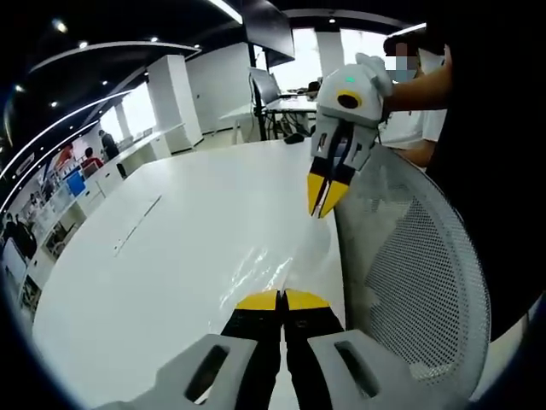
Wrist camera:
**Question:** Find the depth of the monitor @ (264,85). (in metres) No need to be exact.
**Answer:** 0.84 m, roughly.

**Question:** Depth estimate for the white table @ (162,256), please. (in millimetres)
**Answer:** 342 mm or so.

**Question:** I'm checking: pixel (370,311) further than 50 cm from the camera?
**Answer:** no

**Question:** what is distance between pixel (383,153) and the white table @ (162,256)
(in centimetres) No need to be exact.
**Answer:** ~51 cm

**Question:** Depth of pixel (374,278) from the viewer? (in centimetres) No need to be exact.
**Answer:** Estimated at 25 cm.

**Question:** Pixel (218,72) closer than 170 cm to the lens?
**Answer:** no

